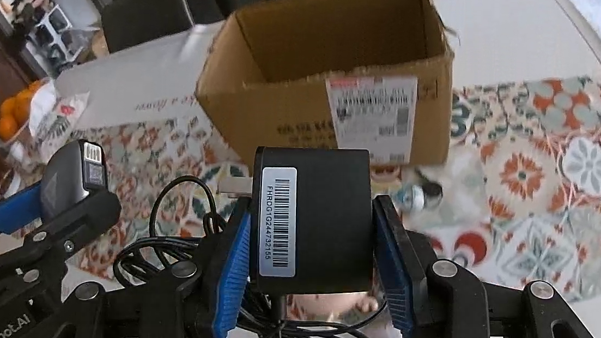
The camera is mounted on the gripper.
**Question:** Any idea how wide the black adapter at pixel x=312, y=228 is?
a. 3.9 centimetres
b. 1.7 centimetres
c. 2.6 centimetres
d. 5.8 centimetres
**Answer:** a

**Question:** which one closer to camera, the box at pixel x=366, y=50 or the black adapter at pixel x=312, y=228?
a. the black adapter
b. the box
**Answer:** a

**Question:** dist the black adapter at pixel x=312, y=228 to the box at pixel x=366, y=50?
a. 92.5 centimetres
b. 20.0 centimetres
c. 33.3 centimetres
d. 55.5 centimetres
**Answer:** c

